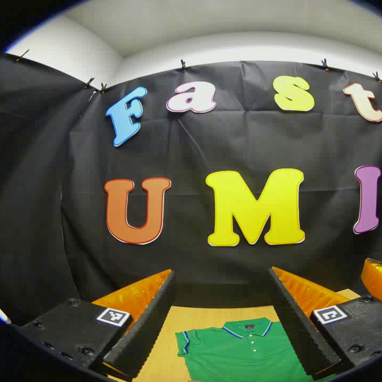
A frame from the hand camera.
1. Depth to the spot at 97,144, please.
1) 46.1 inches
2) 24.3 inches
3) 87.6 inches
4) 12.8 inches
2
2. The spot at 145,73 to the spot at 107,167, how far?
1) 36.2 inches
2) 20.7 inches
2
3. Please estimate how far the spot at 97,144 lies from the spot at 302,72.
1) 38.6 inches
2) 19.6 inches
1
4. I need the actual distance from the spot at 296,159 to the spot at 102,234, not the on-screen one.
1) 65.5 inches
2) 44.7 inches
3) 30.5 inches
3
